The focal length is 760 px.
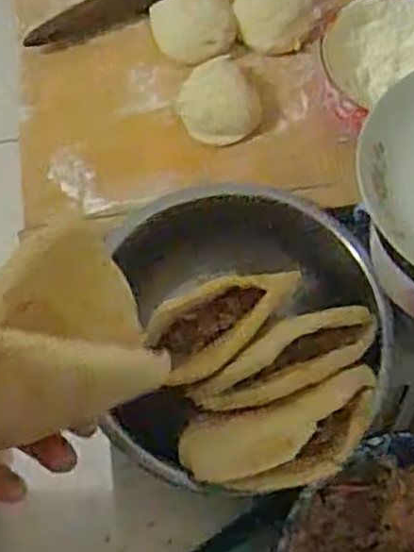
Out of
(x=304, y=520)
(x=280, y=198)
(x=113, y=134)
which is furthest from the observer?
(x=113, y=134)

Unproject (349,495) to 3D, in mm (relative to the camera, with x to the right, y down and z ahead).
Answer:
(86, 132, 458)

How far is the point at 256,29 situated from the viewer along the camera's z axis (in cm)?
59.0

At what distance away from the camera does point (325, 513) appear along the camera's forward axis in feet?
1.504

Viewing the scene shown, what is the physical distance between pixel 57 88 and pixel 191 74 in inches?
4.27

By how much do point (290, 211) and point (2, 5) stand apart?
0.324 m

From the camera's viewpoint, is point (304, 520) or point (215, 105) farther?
point (215, 105)

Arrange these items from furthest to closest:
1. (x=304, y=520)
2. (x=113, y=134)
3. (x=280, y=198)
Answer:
(x=113, y=134) → (x=280, y=198) → (x=304, y=520)

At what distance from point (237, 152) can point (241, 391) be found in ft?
0.671

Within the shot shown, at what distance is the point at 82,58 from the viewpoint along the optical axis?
0.608 meters

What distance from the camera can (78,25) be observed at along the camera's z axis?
0.609 metres

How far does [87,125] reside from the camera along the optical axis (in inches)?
22.85

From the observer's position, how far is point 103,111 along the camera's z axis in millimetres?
584

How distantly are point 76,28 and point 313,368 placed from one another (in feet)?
1.135

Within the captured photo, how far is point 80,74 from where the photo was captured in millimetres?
600

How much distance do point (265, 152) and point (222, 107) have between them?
0.161 ft

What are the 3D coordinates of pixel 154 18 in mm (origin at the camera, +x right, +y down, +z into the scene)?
(-43, -209, 606)

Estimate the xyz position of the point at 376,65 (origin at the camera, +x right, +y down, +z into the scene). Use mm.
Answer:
(131, -163, 570)

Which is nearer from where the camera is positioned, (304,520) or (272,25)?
(304,520)

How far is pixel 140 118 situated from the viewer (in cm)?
58.1

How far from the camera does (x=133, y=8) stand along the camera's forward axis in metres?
0.611

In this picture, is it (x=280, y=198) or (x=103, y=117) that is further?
(x=103, y=117)
